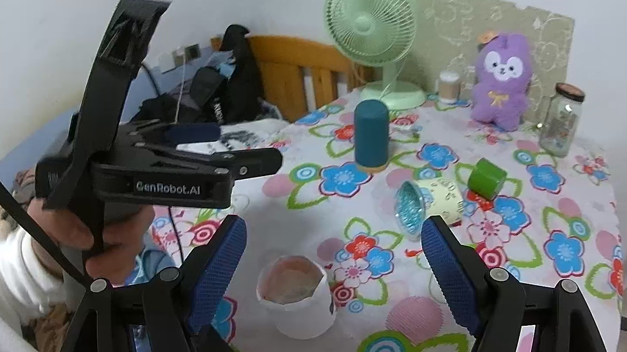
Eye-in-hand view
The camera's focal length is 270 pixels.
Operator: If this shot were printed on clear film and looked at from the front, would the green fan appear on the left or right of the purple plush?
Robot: left
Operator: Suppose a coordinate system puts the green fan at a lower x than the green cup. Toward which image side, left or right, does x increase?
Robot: right
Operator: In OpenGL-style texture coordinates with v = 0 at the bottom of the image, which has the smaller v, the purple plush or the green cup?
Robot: the green cup
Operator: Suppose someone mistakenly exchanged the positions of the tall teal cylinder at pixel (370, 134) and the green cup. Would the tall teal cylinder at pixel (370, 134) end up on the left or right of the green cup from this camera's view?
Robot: right
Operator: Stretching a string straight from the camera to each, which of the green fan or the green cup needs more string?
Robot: the green fan
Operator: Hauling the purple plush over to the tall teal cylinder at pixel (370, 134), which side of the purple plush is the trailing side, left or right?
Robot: right
